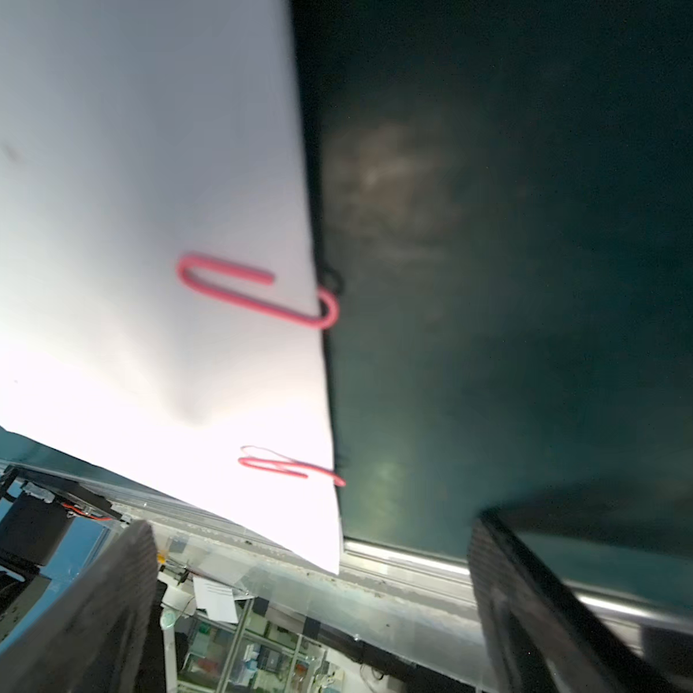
Q1. How far does the pink paperclip at pixel 253,291 sit to either side of the jaws?
A1. Estimate: 0.8 cm left.

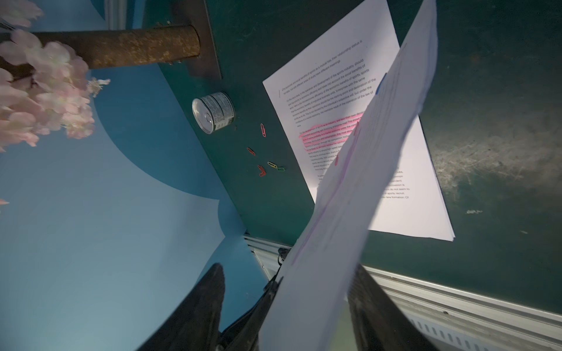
Q2. How far does the can sit to either side of the jaws?
A2. Estimate: 14.9 cm left.

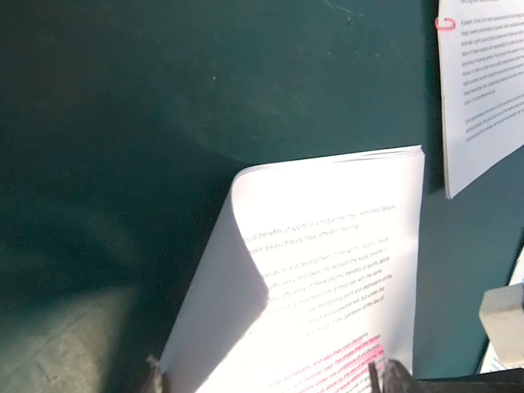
Q3. How far does the red paperclip at pixel 444,24 sit to either side of the jaws?
A3. Estimate: 11.0 cm right.

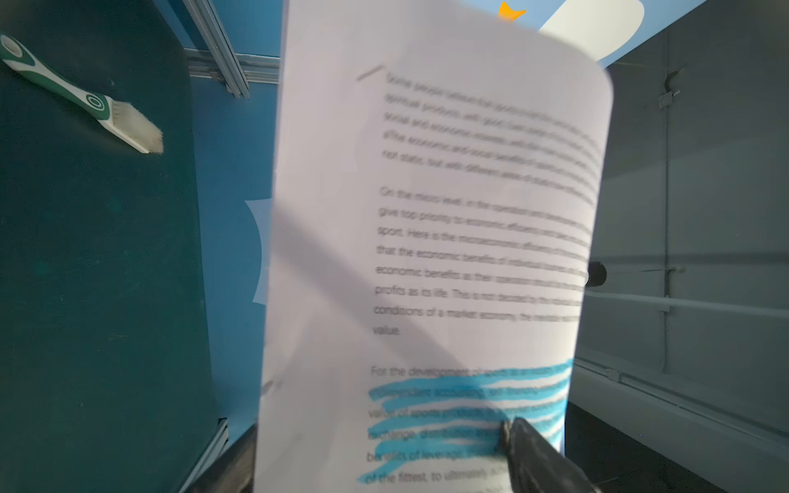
Q4. How far does the green-white handle at pixel 86,98 sit to either side of the jaws?
A4. Estimate: 29.9 cm left.

